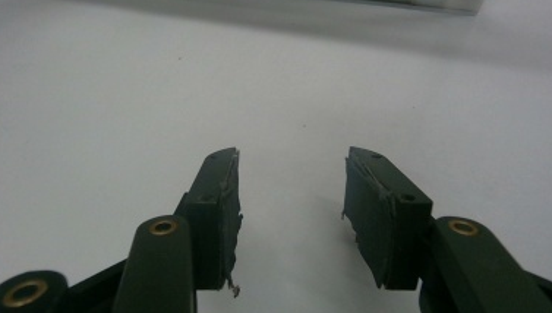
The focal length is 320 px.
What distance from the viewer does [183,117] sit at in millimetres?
170

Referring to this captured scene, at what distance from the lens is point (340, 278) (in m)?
0.110

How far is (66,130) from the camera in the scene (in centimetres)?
18.1

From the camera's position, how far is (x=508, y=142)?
12.9 cm

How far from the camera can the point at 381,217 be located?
0.248 feet

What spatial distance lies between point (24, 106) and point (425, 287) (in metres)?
0.248

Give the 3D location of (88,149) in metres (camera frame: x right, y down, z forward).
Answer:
(-0.102, -0.004, 0.169)

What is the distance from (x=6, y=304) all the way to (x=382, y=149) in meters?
0.128

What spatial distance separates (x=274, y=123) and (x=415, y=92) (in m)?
0.068

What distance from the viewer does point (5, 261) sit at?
0.137 metres

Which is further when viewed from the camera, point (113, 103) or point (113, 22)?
point (113, 22)

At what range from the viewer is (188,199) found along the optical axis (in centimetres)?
7.2

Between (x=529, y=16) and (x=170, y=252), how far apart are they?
208mm

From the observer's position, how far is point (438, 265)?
6.5 cm

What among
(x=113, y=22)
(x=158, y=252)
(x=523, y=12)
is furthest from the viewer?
(x=113, y=22)

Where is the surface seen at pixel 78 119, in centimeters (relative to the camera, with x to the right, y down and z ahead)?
(-11.9, -2.2, 18.6)

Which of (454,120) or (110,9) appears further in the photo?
(110,9)

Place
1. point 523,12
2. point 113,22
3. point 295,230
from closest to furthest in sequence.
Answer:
point 295,230, point 523,12, point 113,22

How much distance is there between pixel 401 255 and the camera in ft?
0.237

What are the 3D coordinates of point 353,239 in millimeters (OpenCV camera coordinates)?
(28, 30, 117)

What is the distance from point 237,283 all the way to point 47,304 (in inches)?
2.85

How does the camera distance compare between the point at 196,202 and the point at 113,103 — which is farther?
the point at 113,103

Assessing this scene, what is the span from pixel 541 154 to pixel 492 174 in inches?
0.82
